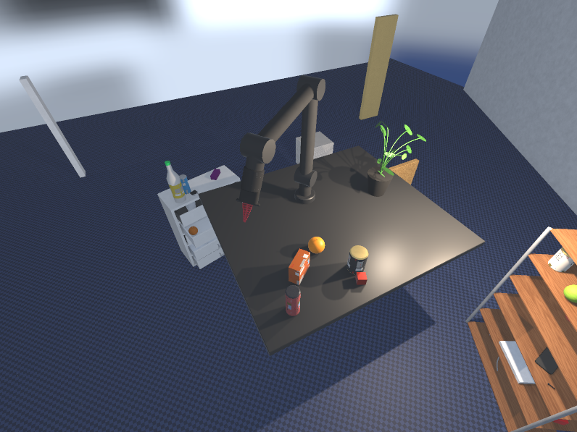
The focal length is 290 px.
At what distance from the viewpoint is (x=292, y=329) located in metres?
1.053

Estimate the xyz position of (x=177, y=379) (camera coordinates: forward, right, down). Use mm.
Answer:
(1738, -659, 976)

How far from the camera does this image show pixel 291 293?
1.008 meters

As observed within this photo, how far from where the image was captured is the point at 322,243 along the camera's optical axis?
1.268 meters

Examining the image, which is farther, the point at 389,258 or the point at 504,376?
the point at 504,376

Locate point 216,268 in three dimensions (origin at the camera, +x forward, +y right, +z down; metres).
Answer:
(2.311, -0.572, 0.420)

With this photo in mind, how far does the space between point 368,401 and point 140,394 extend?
1307mm

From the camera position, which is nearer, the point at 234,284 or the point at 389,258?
the point at 389,258

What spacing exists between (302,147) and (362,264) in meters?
0.590

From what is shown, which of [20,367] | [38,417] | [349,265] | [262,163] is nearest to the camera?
[262,163]

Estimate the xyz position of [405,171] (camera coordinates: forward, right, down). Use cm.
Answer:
(241.1, 96.8, -36.6)

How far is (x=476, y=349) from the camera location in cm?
184.4

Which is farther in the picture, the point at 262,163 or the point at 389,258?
the point at 389,258

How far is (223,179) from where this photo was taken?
7.008 feet

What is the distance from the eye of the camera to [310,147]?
1.342m

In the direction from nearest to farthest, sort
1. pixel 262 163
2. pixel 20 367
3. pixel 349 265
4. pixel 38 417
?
pixel 262 163, pixel 349 265, pixel 38 417, pixel 20 367

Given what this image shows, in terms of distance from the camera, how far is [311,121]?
4.115 feet

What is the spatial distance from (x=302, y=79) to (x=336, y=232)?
2.264 ft

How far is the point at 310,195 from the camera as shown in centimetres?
154.1

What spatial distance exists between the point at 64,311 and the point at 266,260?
5.734 feet

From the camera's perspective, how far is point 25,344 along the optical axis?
1.897 m

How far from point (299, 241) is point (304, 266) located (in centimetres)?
21.0

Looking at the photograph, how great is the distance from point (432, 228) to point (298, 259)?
27.87 inches
